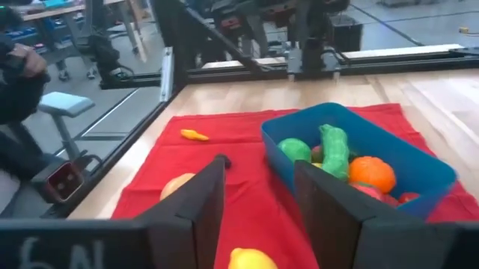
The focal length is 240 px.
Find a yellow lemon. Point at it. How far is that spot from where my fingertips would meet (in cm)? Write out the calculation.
Where the fingertips would meet: at (262, 174), depth ≈ 10.9 cm
Yellow lemon: at (247, 258), depth ≈ 21.3 cm
Ahead = object depth - fingertip depth = 21.3 - 10.9 = 10.4 cm
Right of the fingertips ≈ -0.3 cm
Down from the fingertips ≈ 9.2 cm
Total distance = √(ahead² + right² + down²) = √(10.4² + (-0.3)² + 9.2²) = 13.9 cm
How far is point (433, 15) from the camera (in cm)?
381.8
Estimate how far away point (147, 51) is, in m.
4.197
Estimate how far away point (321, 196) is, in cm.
7.9
